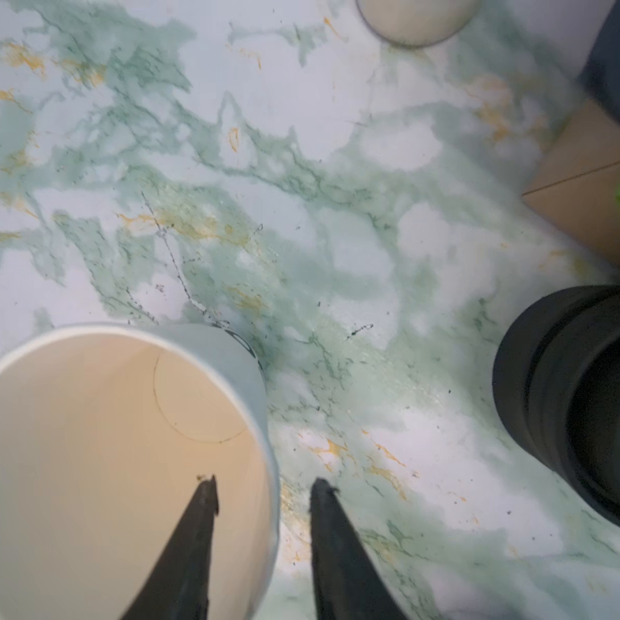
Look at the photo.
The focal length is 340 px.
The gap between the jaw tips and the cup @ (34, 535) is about 7 centimeters.
